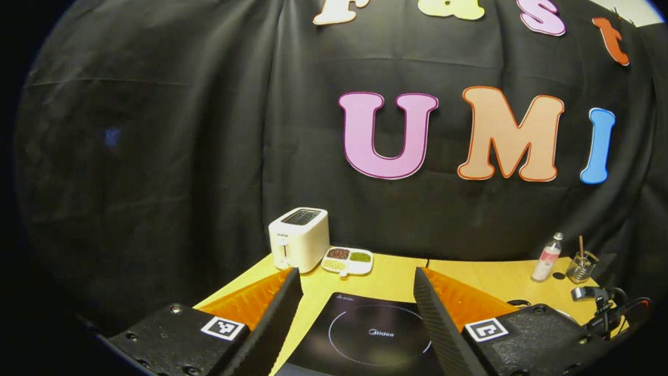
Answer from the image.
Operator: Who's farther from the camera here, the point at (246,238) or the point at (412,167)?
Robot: the point at (246,238)
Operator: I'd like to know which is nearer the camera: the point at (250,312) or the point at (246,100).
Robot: the point at (250,312)
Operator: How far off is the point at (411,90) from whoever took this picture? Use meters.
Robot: around 0.638m
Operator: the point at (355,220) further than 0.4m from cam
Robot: yes
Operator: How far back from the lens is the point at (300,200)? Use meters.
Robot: around 0.872m
